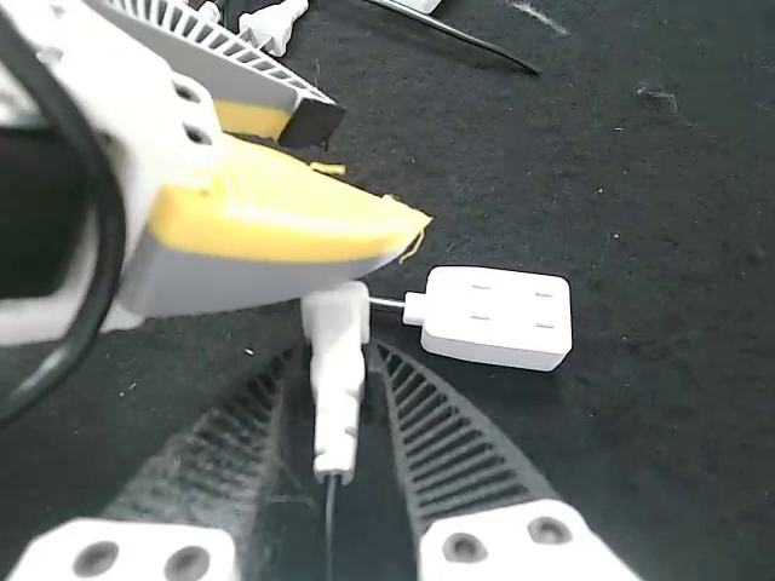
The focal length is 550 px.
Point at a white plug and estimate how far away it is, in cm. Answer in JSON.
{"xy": [336, 369], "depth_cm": 11.6}
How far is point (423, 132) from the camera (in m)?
0.253
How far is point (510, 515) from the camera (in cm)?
7.8
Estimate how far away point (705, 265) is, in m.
0.223
